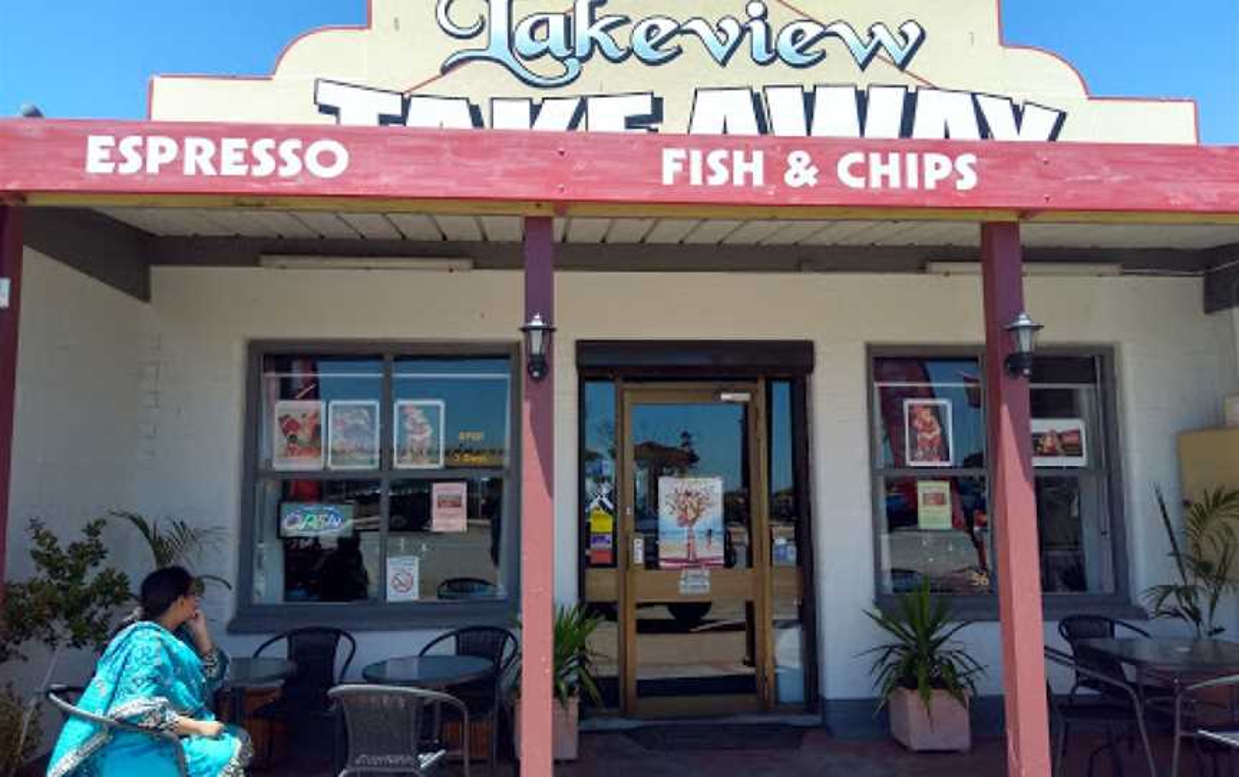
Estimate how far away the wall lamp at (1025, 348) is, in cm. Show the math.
Edges: (1027, 314), (1011, 374)
True size ~ 27.7 cm
Apparent size = sqrt((1027 - 1011)**2 + (374 - 314)**2) = 62 px
Focal length ~ 1010 px
Distance = focal length * true size / apparent size = 1010 * 27.7 / 62 = 451.2 cm
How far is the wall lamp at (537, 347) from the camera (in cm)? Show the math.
Edges: (540, 313), (531, 379)
True size ~ 28.6 cm
Apparent size = sqrt((540 - 531)**2 + (379 - 313)**2) = 67 px
Distance = focal length * true size / apparent size = 1010 * 28.6 / 67 = 431.1 cm
